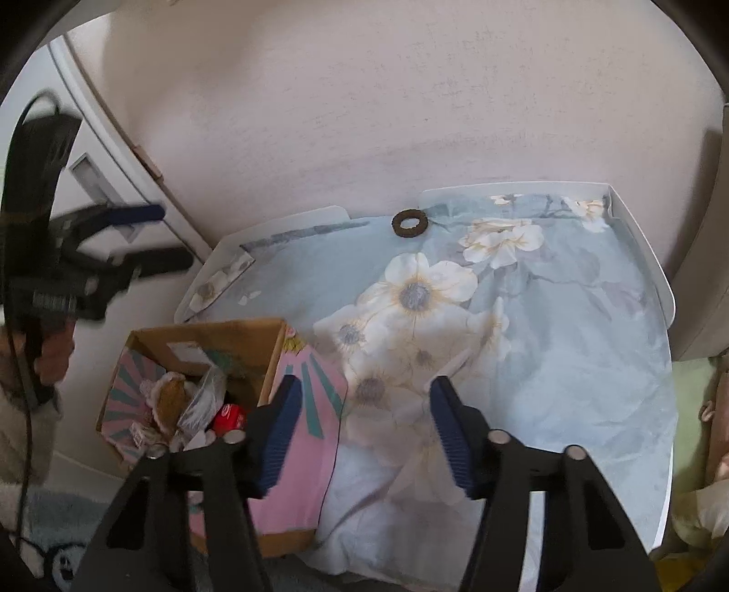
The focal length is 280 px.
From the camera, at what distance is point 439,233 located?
1.052ft

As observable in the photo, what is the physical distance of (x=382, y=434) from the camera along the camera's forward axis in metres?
0.214

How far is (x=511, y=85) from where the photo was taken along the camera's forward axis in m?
0.189

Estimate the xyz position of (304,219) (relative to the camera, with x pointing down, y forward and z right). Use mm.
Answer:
(-122, 398, -83)

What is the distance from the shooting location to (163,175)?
0.360m

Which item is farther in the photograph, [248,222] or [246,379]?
[248,222]

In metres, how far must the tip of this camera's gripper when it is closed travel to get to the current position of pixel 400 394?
0.114

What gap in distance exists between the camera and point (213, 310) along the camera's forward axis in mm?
412

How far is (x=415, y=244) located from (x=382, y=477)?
0.252 metres

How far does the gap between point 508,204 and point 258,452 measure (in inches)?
14.02

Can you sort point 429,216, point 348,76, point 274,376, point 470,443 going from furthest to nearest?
point 429,216 → point 348,76 → point 274,376 → point 470,443

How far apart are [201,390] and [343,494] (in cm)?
16.8

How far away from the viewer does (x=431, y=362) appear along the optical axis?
0.769 feet

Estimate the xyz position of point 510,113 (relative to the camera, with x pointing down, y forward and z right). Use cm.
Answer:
(-20.1, 21.6, 16.0)

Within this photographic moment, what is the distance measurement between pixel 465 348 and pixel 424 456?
9.9cm

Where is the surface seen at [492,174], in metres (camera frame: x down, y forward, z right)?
(-0.155, 0.287, 0.160)

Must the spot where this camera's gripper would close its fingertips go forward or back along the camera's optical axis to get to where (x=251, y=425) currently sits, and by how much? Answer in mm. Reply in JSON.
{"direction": "back", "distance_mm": 47}

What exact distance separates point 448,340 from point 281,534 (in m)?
0.206

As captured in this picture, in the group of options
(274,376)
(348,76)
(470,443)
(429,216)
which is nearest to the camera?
(470,443)

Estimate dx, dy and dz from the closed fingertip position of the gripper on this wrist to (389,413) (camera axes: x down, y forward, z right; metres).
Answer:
(0.057, 0.094, 0.023)

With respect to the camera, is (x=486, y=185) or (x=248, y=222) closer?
(x=486, y=185)

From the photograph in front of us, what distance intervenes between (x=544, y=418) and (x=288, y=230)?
1.342ft

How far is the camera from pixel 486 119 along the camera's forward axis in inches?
9.10

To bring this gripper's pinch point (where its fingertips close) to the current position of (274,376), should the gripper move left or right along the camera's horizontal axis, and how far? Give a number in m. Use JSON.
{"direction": "left", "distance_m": 0.051}

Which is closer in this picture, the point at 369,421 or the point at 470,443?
the point at 470,443

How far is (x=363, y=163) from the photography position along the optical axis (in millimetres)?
313

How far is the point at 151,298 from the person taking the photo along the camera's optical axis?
396 millimetres
